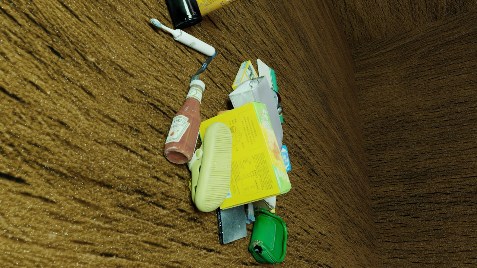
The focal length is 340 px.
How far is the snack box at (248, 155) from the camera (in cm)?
77.6
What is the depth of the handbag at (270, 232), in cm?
91.2
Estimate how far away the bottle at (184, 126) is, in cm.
72.9
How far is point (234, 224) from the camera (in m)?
0.819
